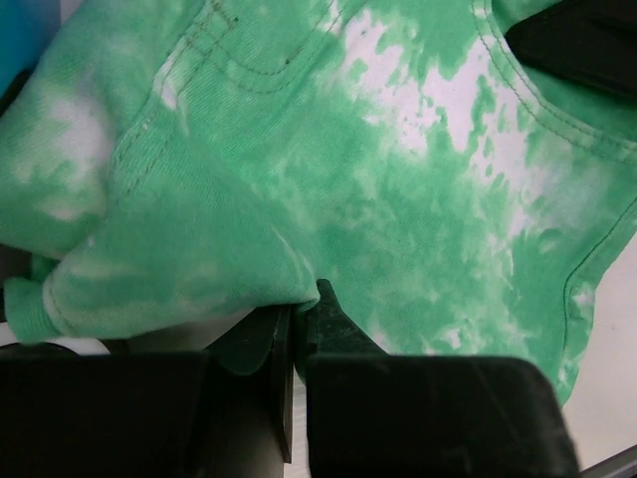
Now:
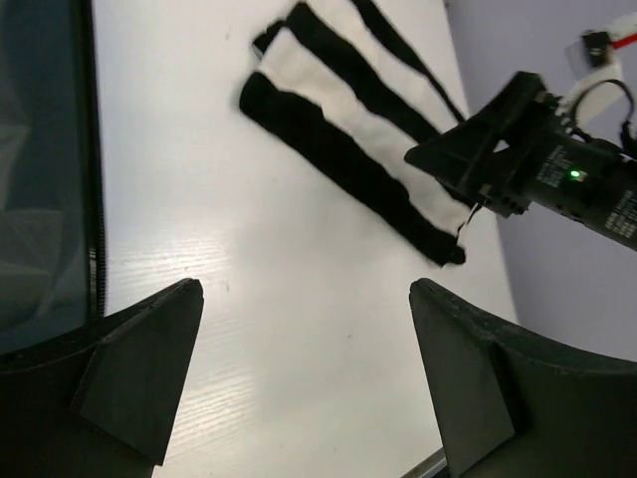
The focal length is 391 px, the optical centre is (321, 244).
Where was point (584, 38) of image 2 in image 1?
moved
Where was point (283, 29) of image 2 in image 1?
out of view
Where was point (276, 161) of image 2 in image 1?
out of view
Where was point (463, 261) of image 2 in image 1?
out of view
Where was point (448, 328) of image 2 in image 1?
on the gripper
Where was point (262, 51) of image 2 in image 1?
out of view
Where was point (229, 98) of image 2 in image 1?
out of view
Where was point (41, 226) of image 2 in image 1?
out of view
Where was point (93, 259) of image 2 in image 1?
out of view
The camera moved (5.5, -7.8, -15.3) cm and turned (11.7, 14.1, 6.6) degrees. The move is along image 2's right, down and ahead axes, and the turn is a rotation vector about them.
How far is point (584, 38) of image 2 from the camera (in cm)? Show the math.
Same point in image 1: it moved, so can't triangulate
Depth by eye ≈ 30.0 cm
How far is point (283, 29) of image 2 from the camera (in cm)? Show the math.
Same point in image 1: out of view, so can't triangulate
Depth by eye ≈ 43.1 cm
